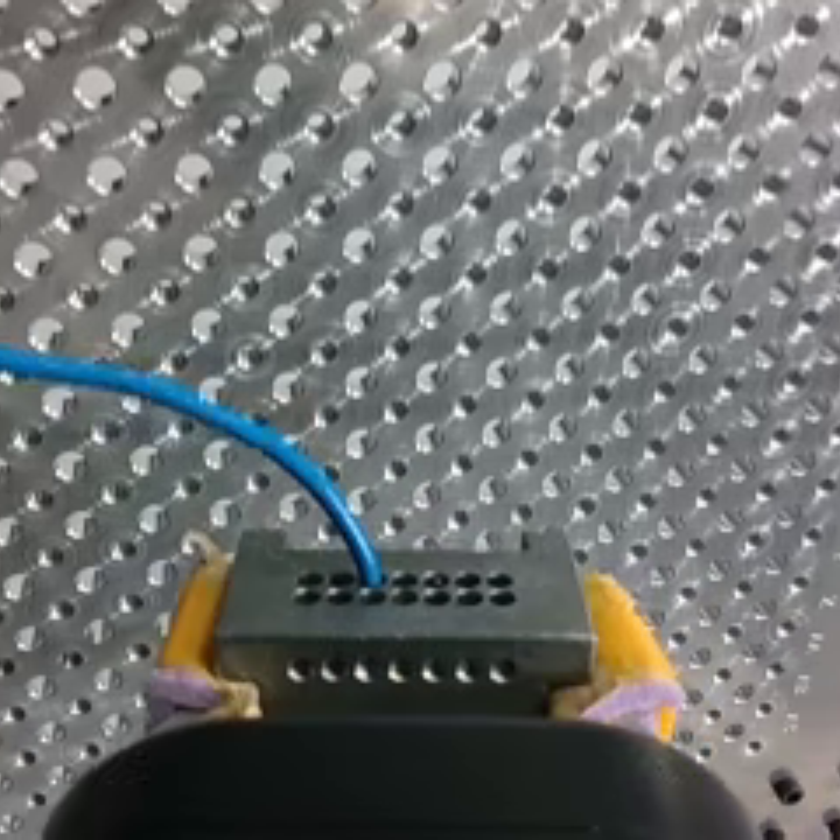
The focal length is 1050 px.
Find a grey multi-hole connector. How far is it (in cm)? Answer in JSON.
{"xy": [453, 642], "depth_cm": 11.4}
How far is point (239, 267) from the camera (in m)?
0.267
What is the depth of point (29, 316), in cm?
26.5
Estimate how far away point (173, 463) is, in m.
0.295
